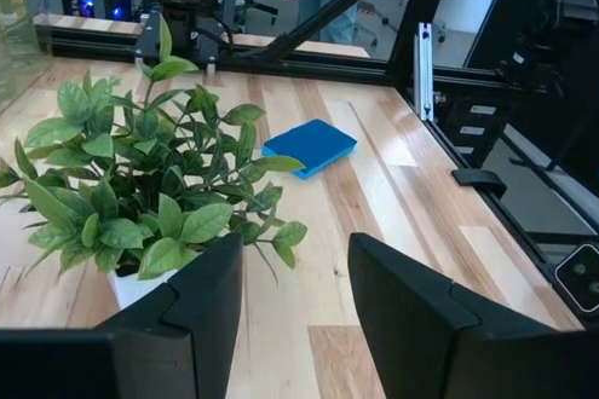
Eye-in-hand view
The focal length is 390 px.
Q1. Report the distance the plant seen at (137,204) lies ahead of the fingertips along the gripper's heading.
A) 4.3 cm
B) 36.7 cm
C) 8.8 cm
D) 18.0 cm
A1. C

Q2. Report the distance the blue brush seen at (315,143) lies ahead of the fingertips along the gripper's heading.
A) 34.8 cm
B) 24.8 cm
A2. A

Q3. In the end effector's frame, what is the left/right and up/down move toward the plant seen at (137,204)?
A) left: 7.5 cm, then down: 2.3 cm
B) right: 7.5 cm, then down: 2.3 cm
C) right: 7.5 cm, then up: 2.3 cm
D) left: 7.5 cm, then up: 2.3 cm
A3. A

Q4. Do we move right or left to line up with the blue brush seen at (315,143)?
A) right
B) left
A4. A

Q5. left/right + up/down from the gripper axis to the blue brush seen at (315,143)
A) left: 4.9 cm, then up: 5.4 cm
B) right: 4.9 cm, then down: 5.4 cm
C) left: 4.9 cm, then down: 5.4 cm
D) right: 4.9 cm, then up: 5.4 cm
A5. B

